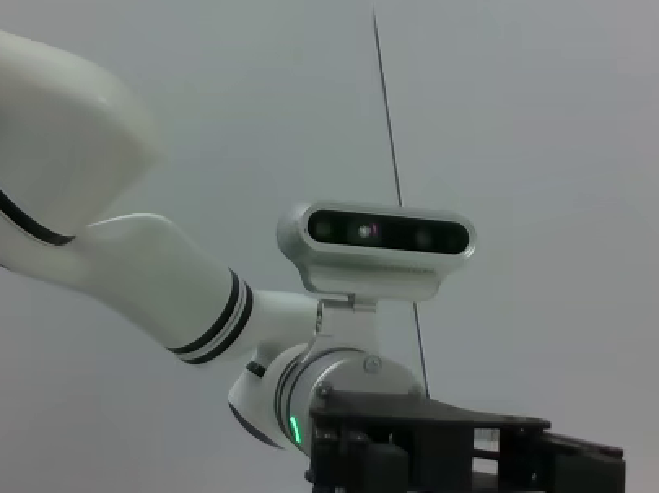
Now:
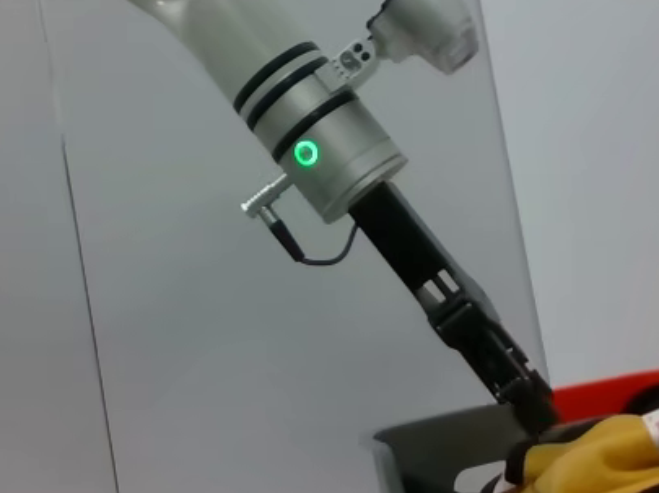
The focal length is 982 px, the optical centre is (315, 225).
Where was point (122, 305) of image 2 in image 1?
[433, 200]
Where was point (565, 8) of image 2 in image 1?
out of view
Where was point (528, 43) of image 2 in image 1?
out of view
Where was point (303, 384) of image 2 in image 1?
[627, 290]
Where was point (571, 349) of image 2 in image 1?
out of view
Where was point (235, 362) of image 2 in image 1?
[551, 263]
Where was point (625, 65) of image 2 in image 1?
out of view
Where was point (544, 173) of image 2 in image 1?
out of view
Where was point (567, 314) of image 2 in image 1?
out of view
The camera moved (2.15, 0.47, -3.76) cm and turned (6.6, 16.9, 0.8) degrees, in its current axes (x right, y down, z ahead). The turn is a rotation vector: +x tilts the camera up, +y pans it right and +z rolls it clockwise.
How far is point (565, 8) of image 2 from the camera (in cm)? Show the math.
Match in image 1: out of view, so can't triangulate
Depth by eye ≈ 80.1 cm
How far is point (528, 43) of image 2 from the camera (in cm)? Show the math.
Match in image 1: out of view, so can't triangulate
Depth by eye ≈ 85.5 cm
